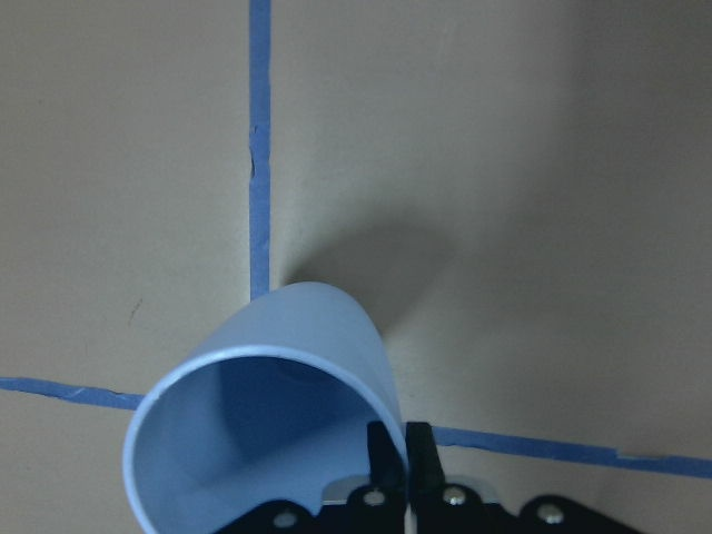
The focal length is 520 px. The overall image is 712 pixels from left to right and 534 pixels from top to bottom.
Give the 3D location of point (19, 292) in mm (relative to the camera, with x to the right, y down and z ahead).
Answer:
(-185, 13, 281)

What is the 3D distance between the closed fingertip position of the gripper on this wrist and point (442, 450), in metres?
0.109

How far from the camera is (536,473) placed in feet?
0.834

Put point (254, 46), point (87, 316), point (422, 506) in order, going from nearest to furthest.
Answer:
1. point (422, 506)
2. point (254, 46)
3. point (87, 316)

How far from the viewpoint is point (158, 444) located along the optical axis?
164mm

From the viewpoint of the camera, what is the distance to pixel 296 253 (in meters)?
0.250

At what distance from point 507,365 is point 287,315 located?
0.128 metres

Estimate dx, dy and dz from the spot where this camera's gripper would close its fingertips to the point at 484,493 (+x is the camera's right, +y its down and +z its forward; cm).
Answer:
(1.9, -0.2, -3.2)

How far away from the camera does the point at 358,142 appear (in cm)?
23.4

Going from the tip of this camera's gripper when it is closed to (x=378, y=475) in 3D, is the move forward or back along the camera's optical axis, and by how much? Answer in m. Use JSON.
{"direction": "back", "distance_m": 0.034}

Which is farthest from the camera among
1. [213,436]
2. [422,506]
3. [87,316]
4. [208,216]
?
[87,316]

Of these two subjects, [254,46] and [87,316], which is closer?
[254,46]

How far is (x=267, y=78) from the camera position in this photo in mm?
235

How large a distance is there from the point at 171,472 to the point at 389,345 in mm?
117

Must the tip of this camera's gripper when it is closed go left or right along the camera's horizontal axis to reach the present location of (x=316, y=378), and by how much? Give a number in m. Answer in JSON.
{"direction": "left", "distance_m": 0.033}

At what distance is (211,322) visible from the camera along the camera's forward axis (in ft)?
0.872

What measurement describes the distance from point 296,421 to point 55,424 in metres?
0.167

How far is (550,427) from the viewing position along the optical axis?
0.248 m

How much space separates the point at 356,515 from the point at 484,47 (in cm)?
18.9

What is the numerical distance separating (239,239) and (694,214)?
204 mm

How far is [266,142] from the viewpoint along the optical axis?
241 millimetres

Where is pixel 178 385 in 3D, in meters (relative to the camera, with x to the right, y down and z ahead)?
(-0.061, 0.040, 0.176)

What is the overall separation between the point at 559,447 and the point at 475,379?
0.052m

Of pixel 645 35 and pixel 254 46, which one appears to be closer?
pixel 645 35

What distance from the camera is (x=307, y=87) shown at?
23.2 centimetres

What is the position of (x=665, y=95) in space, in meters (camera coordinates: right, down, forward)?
(0.125, -0.071, 0.209)

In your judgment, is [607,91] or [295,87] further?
[295,87]
